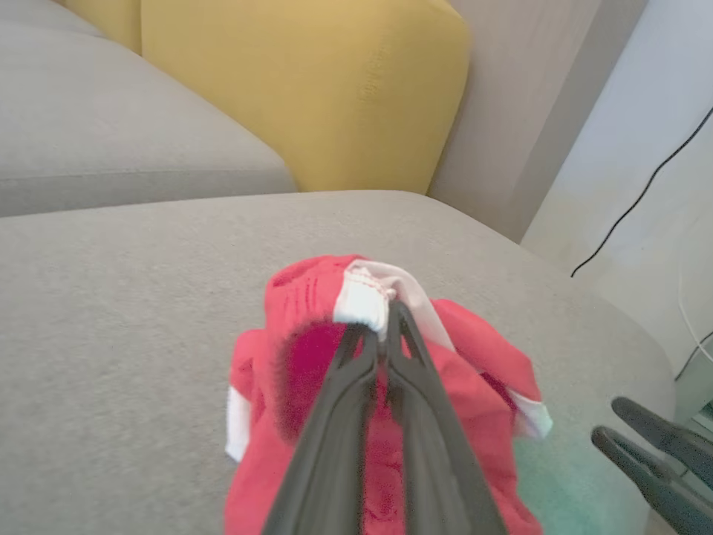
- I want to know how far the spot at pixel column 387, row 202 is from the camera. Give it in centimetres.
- Around 57.2 cm.
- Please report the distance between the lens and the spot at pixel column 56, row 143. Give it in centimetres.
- Around 49.2 cm.
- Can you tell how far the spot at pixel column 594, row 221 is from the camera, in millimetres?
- Around 877 mm.
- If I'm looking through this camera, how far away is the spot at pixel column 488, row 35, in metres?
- Around 0.748 m.
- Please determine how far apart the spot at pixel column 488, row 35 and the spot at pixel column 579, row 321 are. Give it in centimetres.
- Around 63.6 cm.
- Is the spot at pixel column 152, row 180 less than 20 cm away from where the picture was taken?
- No.
